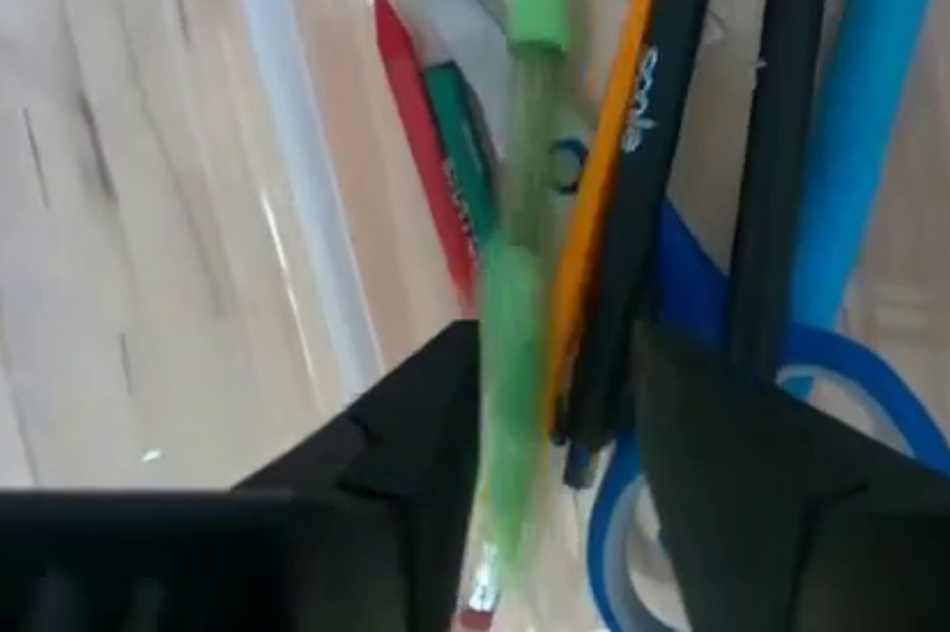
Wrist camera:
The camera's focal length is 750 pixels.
If the green pen at (x=523, y=150) and the blue pen at (x=868, y=116) were swept leftward together in the camera's view, which of the blue pen at (x=868, y=116) or the green pen at (x=523, y=150) would be at the back, liable to be bumped from behind?
The blue pen

A tool is carried from the green pen at (x=523, y=150) straight over to the blue pen at (x=868, y=116). Does it head right or left in the picture?
Right

